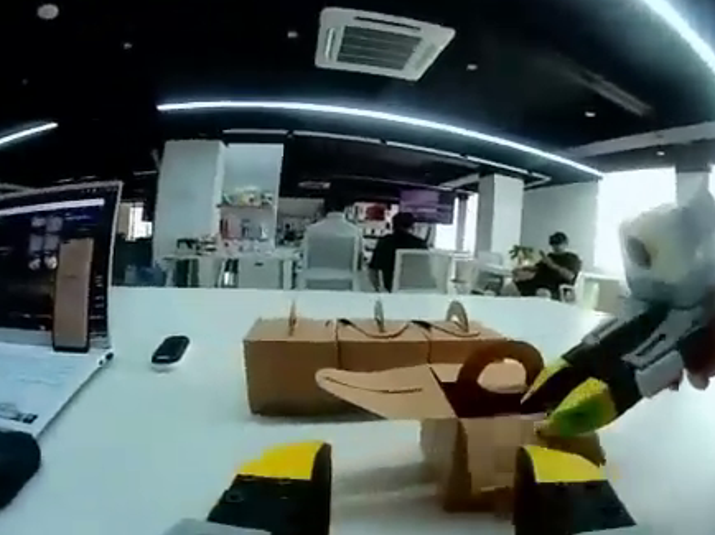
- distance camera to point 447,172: 19 feet.
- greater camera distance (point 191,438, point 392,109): Point 392,109.
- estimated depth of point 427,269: 8 feet.
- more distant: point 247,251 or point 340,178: Point 340,178.
